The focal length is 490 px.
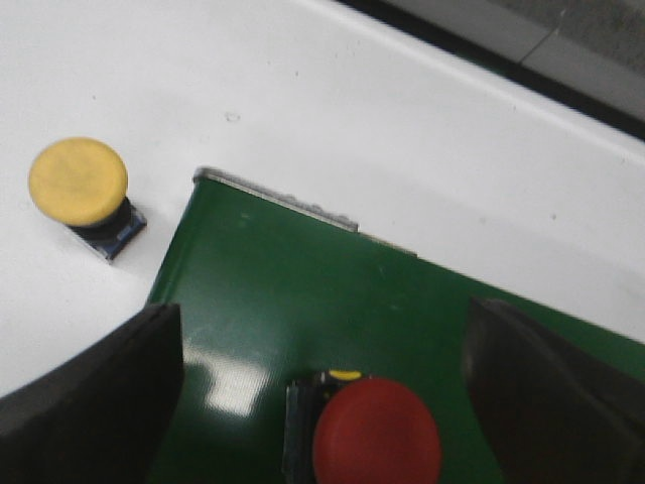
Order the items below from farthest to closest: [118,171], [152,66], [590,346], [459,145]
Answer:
[459,145], [152,66], [590,346], [118,171]

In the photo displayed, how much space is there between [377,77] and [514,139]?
0.364 ft

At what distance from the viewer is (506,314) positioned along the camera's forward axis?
10.3 centimetres

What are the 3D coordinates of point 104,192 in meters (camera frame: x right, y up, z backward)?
(-0.092, 0.012, -0.209)

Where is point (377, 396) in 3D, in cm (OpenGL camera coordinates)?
(1.4, -4.6, -12.8)

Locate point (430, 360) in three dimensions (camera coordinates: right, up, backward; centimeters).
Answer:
(5.0, -6.5, -22.8)

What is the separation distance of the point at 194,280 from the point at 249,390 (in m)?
0.05

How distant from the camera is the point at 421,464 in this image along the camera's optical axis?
0.13 m

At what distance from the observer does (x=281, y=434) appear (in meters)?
0.20

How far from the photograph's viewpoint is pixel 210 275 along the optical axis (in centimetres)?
21.5

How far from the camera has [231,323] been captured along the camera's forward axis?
212mm

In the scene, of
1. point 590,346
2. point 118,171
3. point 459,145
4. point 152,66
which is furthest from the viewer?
point 459,145

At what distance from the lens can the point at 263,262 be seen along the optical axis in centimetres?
22.2

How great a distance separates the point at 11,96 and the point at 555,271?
1.171ft

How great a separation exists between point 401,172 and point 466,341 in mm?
223

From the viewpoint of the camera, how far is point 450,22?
1.180 feet

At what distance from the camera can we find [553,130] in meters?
0.38

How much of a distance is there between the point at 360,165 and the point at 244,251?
130 millimetres

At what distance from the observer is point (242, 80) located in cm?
32.3

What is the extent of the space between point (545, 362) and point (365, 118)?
0.27 meters

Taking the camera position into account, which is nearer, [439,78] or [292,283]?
[292,283]

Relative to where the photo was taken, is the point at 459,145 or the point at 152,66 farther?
the point at 459,145

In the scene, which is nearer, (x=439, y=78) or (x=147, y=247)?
(x=147, y=247)
